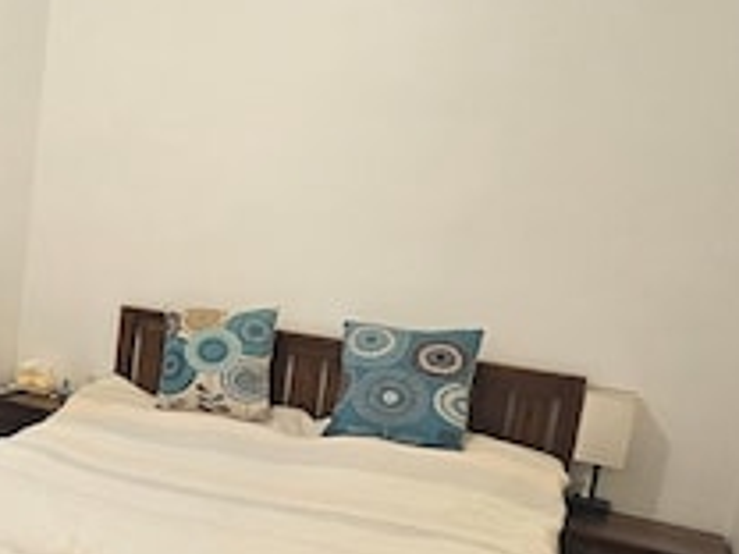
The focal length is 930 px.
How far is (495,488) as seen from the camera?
2.63 meters

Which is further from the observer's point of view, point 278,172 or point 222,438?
point 278,172

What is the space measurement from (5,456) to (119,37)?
1747 millimetres

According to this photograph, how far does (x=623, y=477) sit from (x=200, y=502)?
4.63 feet

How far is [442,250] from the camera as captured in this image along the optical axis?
10.5 feet

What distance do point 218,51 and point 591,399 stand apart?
1647 mm

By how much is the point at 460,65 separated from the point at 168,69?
0.98 m

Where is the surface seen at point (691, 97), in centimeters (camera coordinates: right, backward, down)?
(82, -308, -48)

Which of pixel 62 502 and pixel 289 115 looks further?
pixel 289 115

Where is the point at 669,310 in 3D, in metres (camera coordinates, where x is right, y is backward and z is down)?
(0.80, -3.09, 0.12)

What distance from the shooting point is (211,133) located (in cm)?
334

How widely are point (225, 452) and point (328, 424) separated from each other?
421 mm

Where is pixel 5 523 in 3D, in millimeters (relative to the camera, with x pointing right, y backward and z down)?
(-765, -1841, 527)

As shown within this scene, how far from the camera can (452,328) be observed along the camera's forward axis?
3175 mm

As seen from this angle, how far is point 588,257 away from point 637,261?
0.13 metres

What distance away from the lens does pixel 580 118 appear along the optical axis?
313cm

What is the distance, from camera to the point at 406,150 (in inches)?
126

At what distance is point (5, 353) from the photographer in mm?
3441

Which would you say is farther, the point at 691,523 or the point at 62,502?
the point at 691,523

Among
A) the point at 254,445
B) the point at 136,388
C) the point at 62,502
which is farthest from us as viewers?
the point at 136,388

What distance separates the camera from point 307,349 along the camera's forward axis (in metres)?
3.22

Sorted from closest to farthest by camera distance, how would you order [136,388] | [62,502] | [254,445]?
1. [62,502]
2. [254,445]
3. [136,388]

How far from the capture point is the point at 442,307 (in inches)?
126
